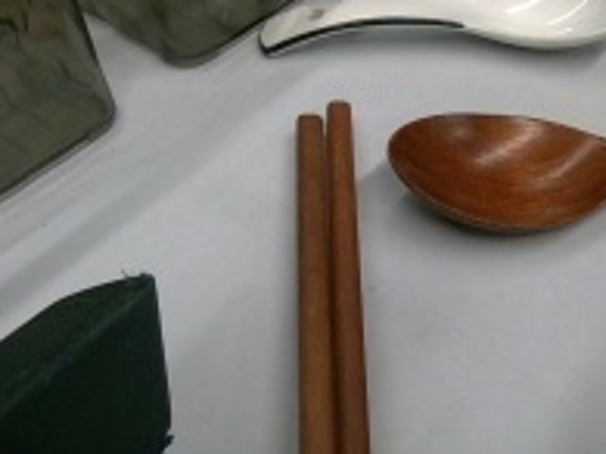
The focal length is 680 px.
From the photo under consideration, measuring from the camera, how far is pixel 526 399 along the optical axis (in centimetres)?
15.1

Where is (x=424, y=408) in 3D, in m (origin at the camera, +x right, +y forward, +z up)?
(0.028, 0.152, -0.042)

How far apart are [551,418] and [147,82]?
0.163m

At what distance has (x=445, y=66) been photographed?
22.9 centimetres

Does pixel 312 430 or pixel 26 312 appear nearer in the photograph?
pixel 312 430

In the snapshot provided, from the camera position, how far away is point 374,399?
155 mm

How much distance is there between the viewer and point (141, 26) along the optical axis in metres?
0.234

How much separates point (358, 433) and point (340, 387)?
0.46 inches

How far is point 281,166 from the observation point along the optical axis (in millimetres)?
205

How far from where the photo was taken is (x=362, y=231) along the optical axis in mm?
187

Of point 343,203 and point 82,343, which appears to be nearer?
point 82,343

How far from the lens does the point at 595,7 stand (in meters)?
0.224

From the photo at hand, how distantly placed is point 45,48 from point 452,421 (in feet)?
0.457

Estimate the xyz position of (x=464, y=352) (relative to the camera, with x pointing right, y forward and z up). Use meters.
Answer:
(0.040, 0.160, -0.031)

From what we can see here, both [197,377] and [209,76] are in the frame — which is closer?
[197,377]

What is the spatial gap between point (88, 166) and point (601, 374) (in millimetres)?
154

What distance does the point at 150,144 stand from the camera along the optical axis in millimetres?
214

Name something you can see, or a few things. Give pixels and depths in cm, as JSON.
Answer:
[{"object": "white ceramic spoon", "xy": [551, 4], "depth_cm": 23.0}, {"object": "wooden spoon", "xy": [520, 169], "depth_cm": 17.6}]
